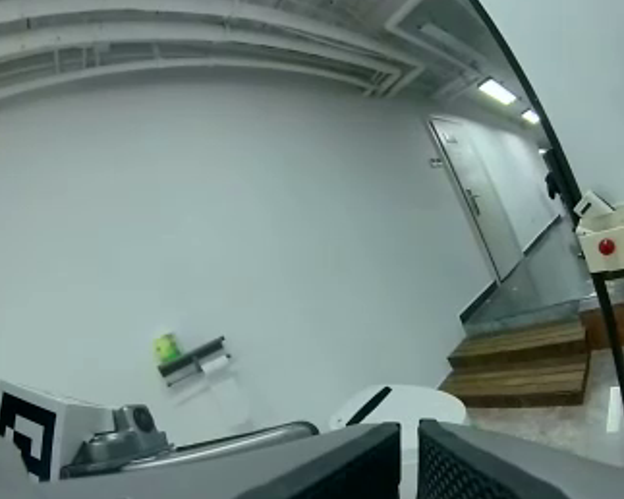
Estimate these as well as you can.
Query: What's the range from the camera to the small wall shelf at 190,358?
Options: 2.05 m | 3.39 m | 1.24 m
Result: 1.24 m
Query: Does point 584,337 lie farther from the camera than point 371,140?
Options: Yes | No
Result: No
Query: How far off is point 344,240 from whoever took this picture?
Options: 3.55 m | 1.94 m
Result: 1.94 m
